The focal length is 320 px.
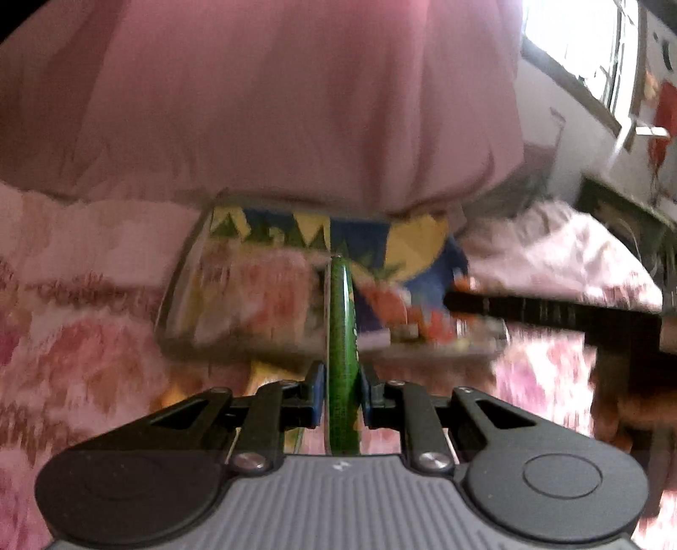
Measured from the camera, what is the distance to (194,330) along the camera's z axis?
0.741 feet

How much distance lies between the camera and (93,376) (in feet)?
0.641

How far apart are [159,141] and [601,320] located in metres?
0.658

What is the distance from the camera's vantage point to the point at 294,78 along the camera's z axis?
1.548 feet

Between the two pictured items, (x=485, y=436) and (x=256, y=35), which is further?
(x=256, y=35)

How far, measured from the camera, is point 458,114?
1.572 feet

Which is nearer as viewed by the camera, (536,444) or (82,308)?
(536,444)

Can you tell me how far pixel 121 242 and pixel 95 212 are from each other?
10.3cm

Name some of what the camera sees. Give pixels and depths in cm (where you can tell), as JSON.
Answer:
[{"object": "window", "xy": [593, 55]}, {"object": "flat green snack packet", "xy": [341, 322], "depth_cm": 15.6}, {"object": "tray", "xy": [173, 296], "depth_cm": 27.0}, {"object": "yellow packet", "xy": [270, 370], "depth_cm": 24.5}]

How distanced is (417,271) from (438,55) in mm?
399

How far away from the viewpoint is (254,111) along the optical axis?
491 mm

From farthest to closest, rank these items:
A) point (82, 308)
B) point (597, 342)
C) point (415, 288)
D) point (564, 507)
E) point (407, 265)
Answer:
point (407, 265)
point (415, 288)
point (82, 308)
point (597, 342)
point (564, 507)

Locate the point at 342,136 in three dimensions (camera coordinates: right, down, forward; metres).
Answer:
(-0.002, -0.286, 0.521)

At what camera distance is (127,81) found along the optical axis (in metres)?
0.365

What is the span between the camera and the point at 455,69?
438 millimetres

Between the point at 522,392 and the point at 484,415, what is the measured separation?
0.946ft

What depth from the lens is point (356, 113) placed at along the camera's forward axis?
0.492 metres

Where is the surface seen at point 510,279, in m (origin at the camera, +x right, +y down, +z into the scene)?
(0.238, -0.021, 0.403)
